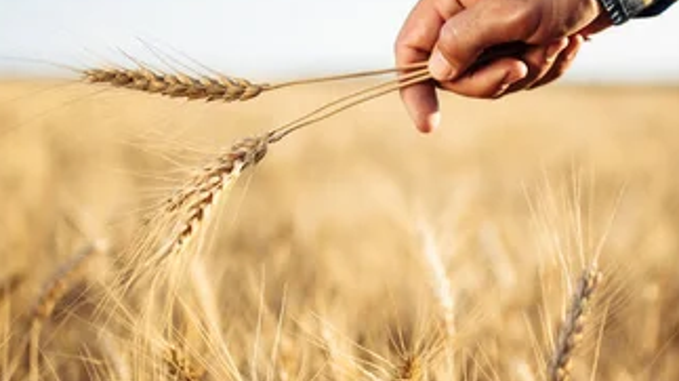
In this picture, how far from the camera is the dry wheat stem at (x=211, y=83), in centimetres? No need to be exact. Don't use digits.
Answer: fifty-four centimetres
